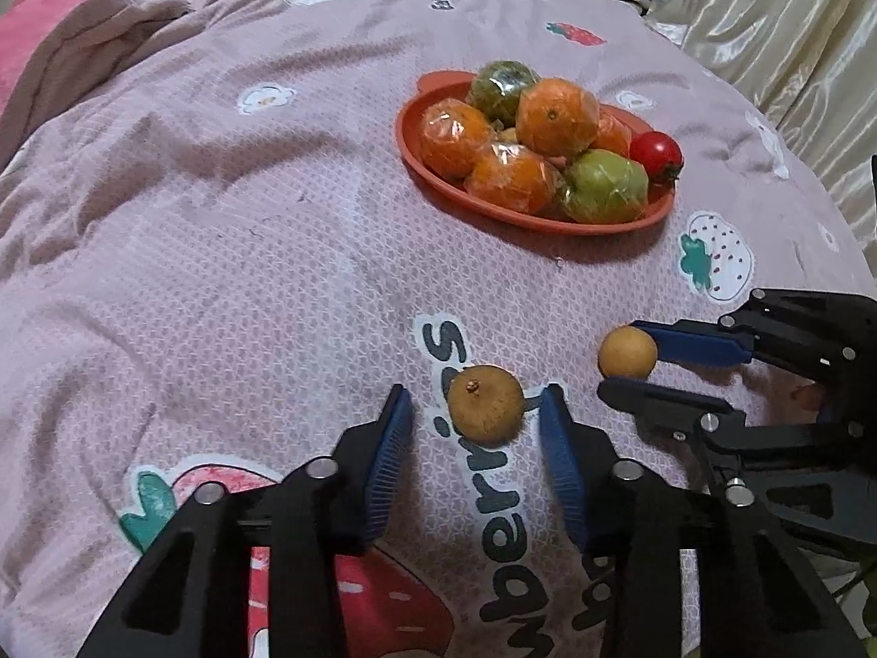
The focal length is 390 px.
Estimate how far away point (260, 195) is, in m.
0.158
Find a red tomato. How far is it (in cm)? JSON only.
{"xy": [657, 154], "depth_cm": 17.6}
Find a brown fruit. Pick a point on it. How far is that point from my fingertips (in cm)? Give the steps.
Where the fingertips would meet: at (472, 405), depth ≈ 13.1 cm
Brown fruit: at (486, 412), depth ≈ 12.1 cm
Forward = object depth - fingertip depth = 12.1 - 13.1 = -1.0 cm
Right of the fingertips ≈ 0.5 cm
Down from the fingertips ≈ 0.0 cm
Distance = sqrt(forward^2 + right^2 + down^2) = sqrt((-1.0)^2 + 0.5^2 + 0.0^2) = 1.1 cm
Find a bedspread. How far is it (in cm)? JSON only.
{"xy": [222, 280], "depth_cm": 12.6}
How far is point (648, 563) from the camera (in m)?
0.051
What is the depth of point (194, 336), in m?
0.111
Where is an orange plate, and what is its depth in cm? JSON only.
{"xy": [411, 154], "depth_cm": 17.5}
